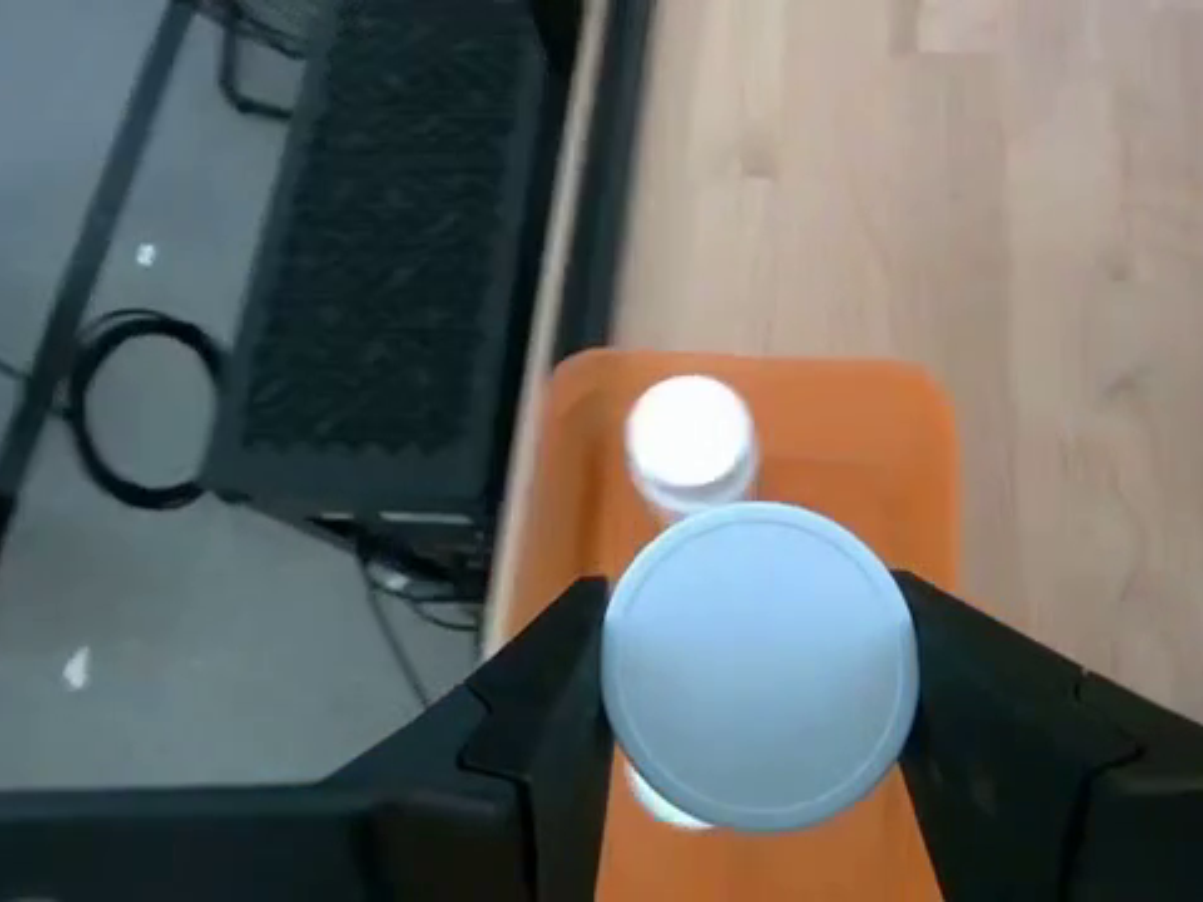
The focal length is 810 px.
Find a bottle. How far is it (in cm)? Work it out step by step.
Location: (755, 662)
Endpoints: (760, 502), (760, 830)
Size in pixels = 830 - 502 = 328 px
Real size ~ 3.5 cm
Depth = focal length * real size / size in pixels = 810 * 3.5 / 328 = 8.6 cm
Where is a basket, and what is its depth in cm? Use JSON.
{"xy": [918, 437], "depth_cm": 26.8}
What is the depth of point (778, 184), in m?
0.35
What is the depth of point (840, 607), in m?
0.09
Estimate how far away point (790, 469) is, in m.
0.30
